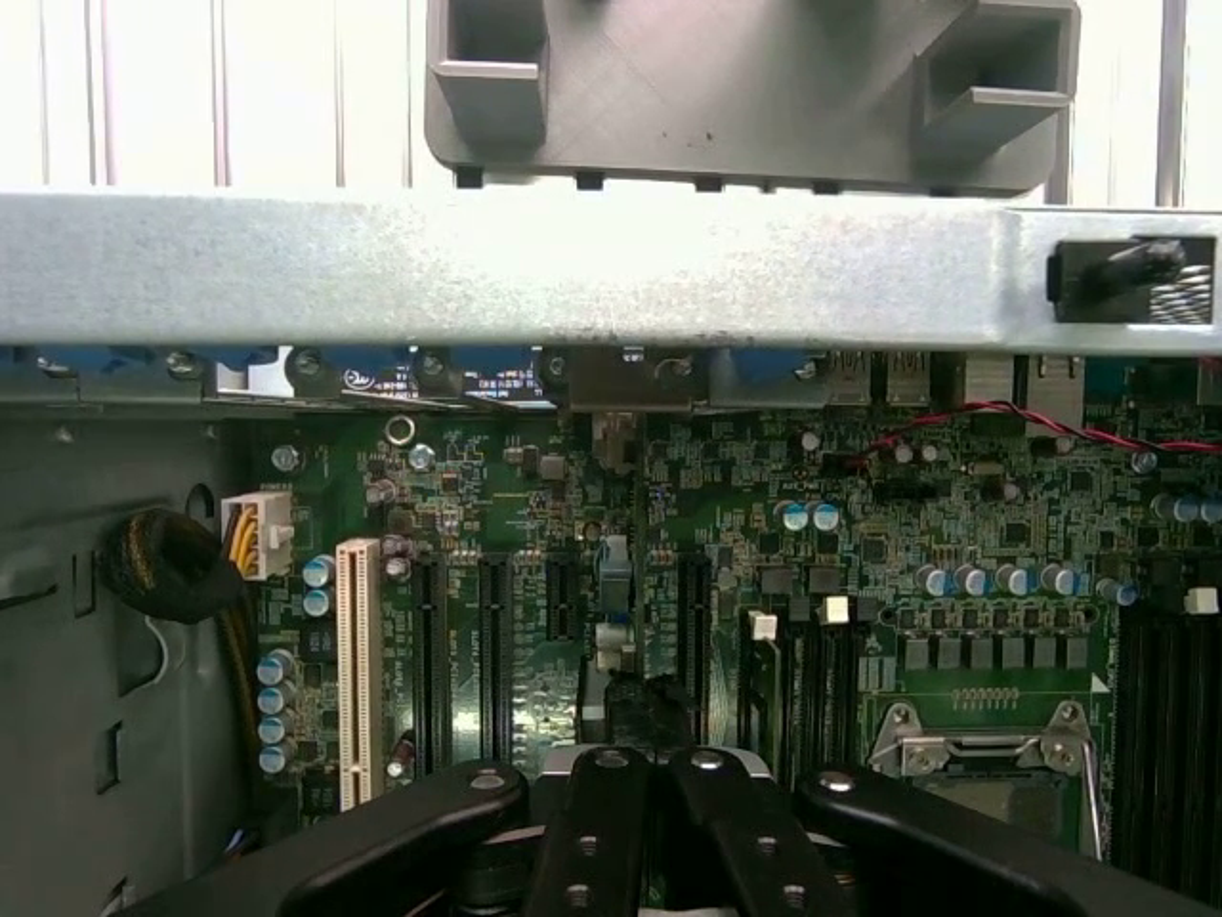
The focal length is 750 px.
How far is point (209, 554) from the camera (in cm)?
19.4
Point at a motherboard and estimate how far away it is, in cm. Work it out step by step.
Position in the image: (833, 587)
Opposite edges: (260, 601), (1120, 636)
Apparent span = √((1120 − 260)² + (636 − 601)²) = 861 px
Real span ≈ 27.4 cm
Distance = focal length × real span ÷ apparent span = 750 × 27.4 ÷ 861 = 23.9 cm
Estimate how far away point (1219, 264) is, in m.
0.086
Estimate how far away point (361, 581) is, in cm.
22.2
